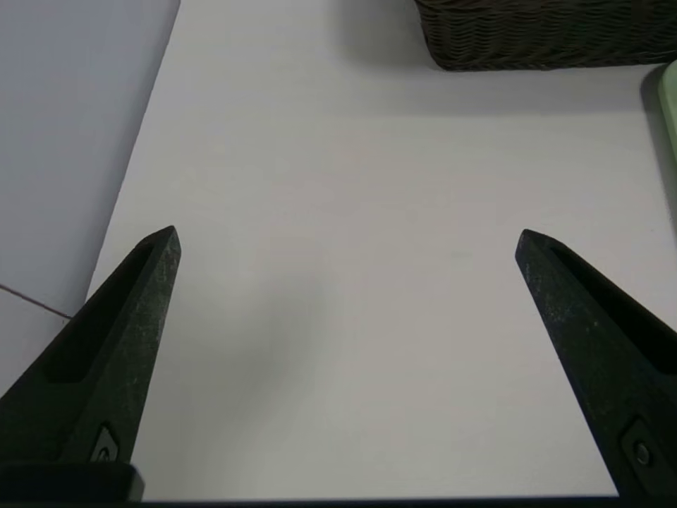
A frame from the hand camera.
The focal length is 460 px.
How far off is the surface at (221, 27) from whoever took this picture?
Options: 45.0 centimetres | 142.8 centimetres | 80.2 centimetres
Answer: 45.0 centimetres
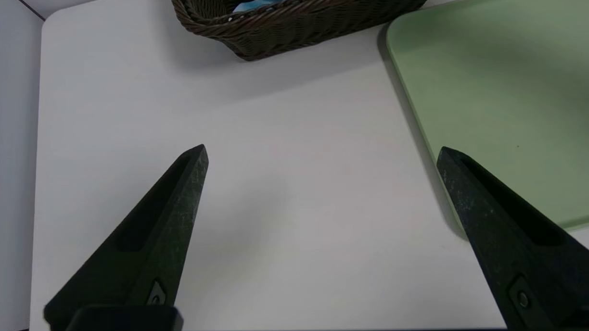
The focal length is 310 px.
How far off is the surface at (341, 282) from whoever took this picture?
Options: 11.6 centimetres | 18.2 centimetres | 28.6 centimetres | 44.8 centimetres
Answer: 28.6 centimetres
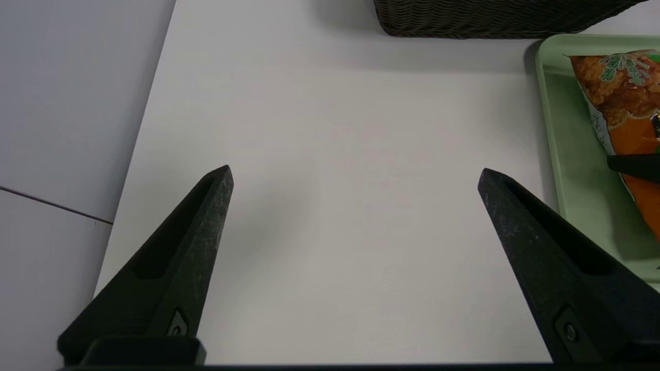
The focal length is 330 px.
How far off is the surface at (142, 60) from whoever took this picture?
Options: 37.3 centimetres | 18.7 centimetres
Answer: 37.3 centimetres
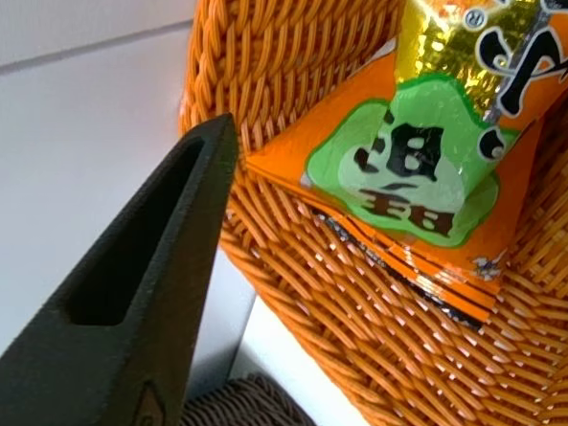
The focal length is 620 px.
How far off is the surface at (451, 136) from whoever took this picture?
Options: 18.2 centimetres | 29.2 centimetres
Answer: 18.2 centimetres
